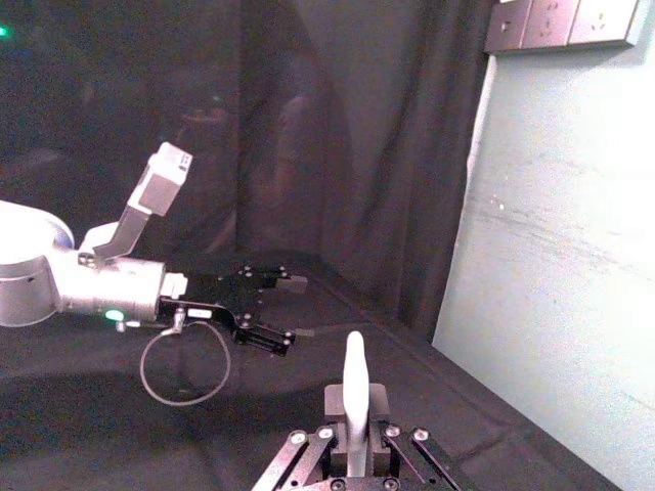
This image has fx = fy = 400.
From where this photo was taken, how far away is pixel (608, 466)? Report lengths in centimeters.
about 68.2 cm
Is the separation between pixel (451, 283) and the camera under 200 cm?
yes
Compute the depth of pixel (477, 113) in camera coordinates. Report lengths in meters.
about 0.861 m
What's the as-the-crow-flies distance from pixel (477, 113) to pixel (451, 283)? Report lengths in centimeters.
about 39.1 cm
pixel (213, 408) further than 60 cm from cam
no
